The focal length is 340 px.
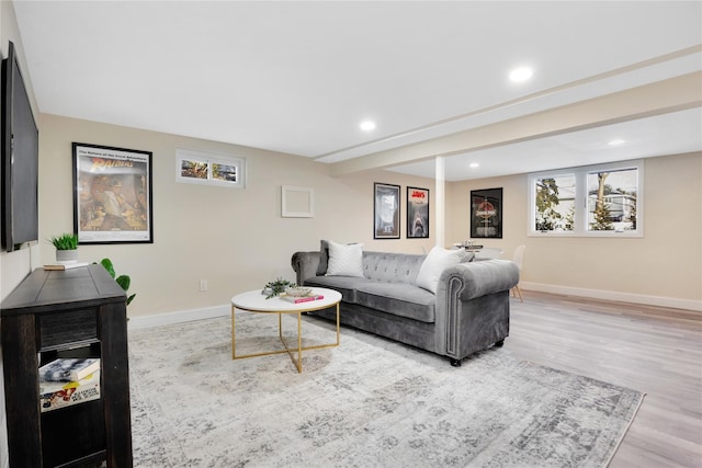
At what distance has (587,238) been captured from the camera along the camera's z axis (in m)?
5.76

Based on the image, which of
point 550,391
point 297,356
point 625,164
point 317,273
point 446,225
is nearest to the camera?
point 550,391

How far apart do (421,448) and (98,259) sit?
12.0 feet

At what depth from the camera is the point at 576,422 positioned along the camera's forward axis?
194cm

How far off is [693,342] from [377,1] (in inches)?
169

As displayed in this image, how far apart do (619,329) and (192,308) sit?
4.98 m

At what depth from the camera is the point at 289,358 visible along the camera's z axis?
2.89 meters

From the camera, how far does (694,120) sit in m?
3.42

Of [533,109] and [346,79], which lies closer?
[346,79]

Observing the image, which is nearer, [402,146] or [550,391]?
[550,391]

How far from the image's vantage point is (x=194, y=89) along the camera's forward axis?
9.13 ft

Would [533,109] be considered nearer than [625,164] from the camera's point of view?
Yes

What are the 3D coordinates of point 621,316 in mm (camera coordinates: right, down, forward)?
(3506, 1067, 4406)

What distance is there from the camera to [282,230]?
16.5 ft

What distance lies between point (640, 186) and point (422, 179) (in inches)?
141

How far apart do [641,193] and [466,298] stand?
179 inches

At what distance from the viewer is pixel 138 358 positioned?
2.89 meters

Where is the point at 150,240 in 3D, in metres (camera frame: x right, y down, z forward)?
(-2.30, 0.08, 3.90)

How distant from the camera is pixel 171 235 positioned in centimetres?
405

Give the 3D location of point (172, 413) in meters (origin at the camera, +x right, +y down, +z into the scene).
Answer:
(-1.06, 1.07, 2.03)

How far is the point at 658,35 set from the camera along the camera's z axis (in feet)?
6.51

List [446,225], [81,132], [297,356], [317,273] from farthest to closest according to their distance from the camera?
1. [446,225]
2. [317,273]
3. [81,132]
4. [297,356]

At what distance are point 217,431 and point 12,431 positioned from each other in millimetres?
875
